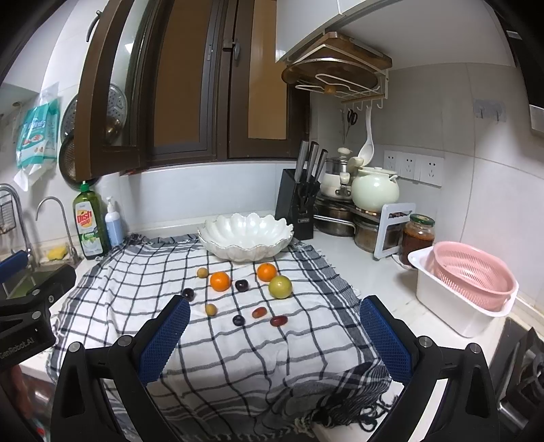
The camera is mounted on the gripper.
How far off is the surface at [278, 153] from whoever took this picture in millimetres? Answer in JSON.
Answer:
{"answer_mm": 837}
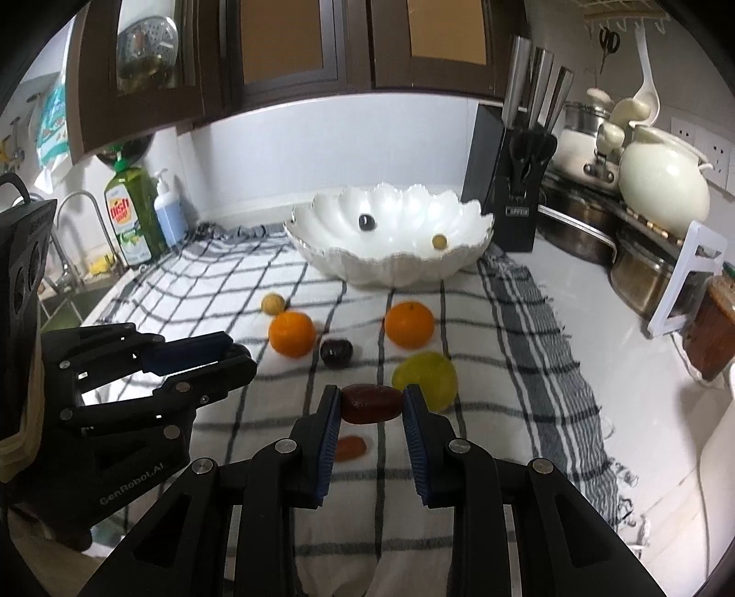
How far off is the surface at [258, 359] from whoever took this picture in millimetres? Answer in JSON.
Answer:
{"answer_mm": 260}
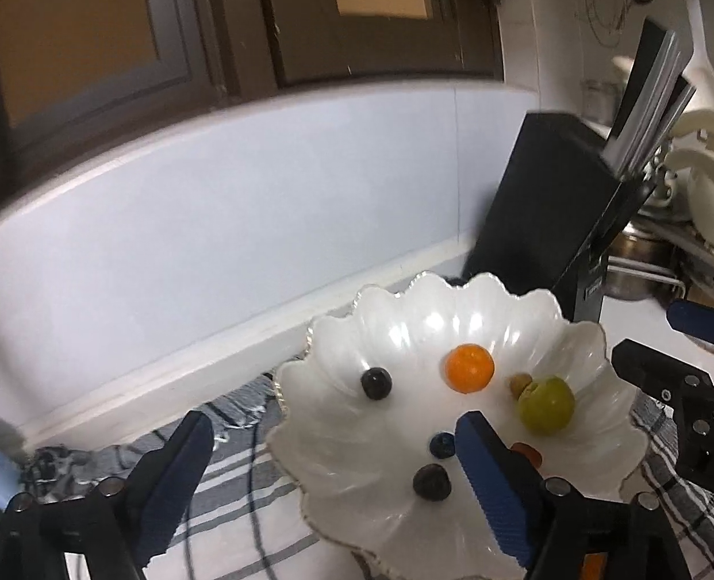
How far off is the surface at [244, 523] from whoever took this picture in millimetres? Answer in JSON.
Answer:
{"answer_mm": 219}
